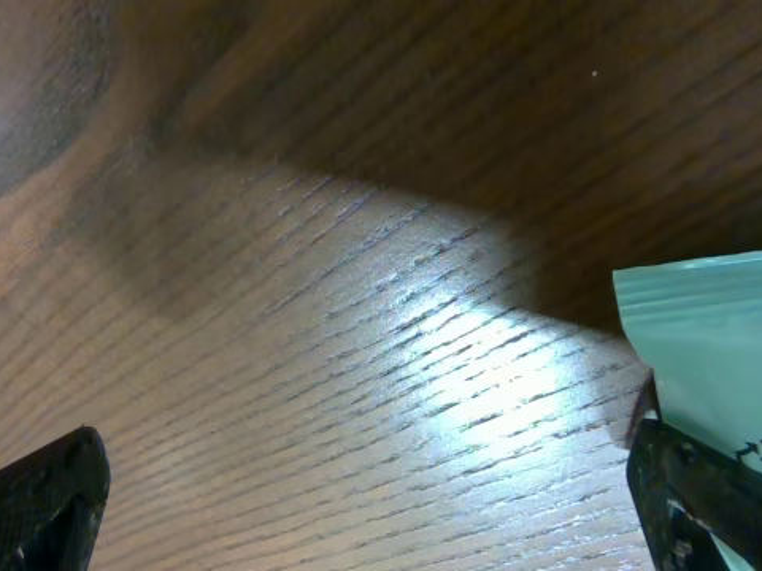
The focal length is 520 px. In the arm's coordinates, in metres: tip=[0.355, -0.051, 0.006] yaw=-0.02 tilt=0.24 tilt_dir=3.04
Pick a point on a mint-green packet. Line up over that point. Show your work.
Mint-green packet: pixel (746, 324)
Going straight down, the gripper lands at: (379, 411)
Offset right in the image ≈ 0.056 m
Offset up in the image ≈ 0.035 m
Image right, in the arm's axes = (cos(yaw), sin(yaw)) = (cos(-0.02), sin(-0.02)) = (1.000, -0.020)
Image up, in the arm's axes = (-sin(yaw), cos(yaw)) = (0.020, 1.000)
Move = offset right × image right + offset up × image up = 0.056 × (1.000, -0.020) + 0.035 × (0.020, 1.000) = (0.057, 0.034) m
Target = tip + move = (0.355, -0.051) + (0.057, 0.034) = (0.412, -0.017) m
Distance to move = √(0.057² + 0.034²) = 0.066 m
Already lined up (within 0.02 m)? 0.066 ≥ 0.02, so no
